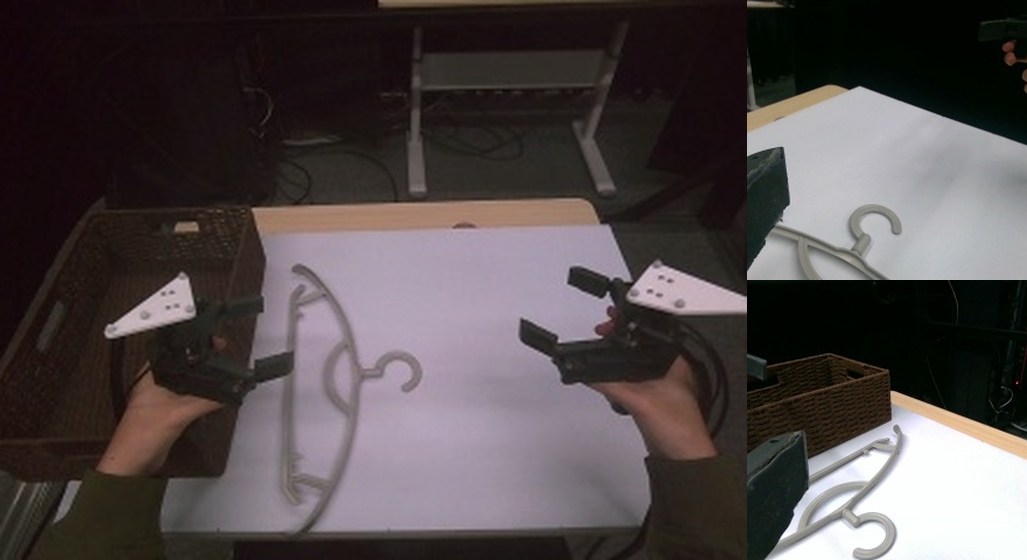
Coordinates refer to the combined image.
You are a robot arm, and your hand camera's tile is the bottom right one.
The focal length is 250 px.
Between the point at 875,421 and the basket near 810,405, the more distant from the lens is the point at 875,421.
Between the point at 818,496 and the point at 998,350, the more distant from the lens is the point at 998,350.
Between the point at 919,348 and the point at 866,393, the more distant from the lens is the point at 919,348.
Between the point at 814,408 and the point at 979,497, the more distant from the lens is the point at 814,408.
